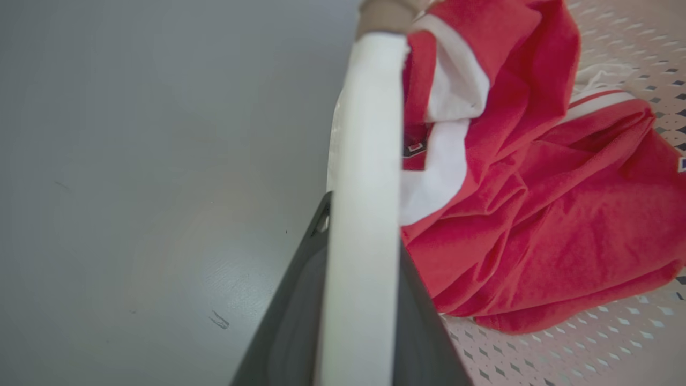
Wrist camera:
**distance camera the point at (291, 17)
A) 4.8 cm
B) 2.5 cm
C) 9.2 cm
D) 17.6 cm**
D) 17.6 cm

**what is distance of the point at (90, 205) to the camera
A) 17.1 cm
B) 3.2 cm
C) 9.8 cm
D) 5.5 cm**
A) 17.1 cm

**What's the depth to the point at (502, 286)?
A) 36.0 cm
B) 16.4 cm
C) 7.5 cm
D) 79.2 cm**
B) 16.4 cm

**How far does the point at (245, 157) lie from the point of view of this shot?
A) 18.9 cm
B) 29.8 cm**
A) 18.9 cm

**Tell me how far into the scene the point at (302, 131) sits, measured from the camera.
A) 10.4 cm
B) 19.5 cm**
B) 19.5 cm

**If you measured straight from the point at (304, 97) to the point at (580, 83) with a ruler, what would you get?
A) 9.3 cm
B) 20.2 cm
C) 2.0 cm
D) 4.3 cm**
B) 20.2 cm

